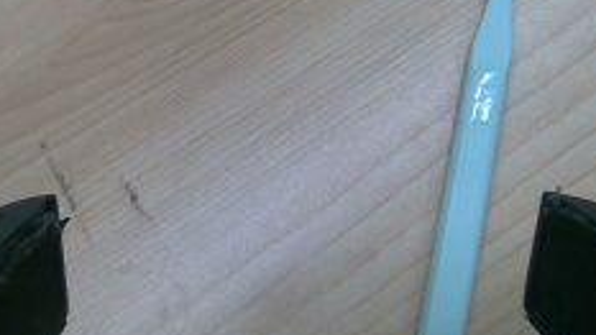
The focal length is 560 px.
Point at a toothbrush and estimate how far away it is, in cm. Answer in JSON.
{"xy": [456, 259], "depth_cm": 16.1}
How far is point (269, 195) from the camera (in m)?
0.18
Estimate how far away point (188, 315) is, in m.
0.18
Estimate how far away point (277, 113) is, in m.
0.19
